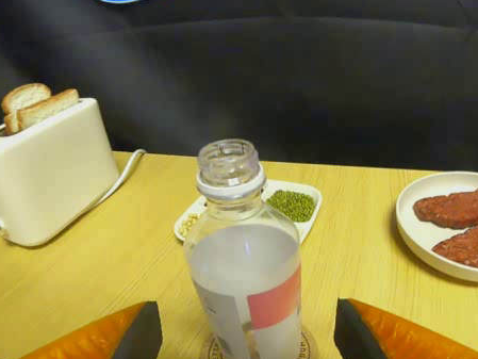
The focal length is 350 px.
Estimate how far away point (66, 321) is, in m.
0.283
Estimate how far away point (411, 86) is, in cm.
52.9
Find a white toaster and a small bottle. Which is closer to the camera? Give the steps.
White toaster: pixel (42, 172), depth ≈ 39.3 cm
Small bottle: pixel (240, 241), depth ≈ 14.3 cm
Comparison: 14.3 < 39.3
Closer: small bottle
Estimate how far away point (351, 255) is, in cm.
32.3
